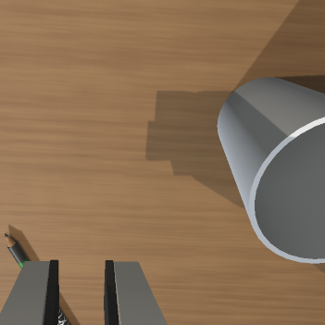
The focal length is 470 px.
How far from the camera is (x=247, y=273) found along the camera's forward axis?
0.42 m

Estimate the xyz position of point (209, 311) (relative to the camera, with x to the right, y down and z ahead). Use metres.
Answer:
(0.040, 0.132, 0.430)

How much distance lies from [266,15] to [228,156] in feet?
0.31

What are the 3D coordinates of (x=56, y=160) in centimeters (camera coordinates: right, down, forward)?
(-7.8, -0.1, 33.9)

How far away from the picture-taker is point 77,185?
351 mm

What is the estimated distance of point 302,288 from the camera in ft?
1.43

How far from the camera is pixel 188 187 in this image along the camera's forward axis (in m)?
0.37

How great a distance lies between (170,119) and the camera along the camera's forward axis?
1.120ft

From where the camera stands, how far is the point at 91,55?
1.018 feet

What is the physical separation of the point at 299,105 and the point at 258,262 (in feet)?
0.61

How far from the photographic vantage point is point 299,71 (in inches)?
13.52

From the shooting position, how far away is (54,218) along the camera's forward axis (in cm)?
36.0

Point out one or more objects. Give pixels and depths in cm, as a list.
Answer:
- cup [319, 170]: 33.3 cm
- pen [63, 320]: 39.8 cm
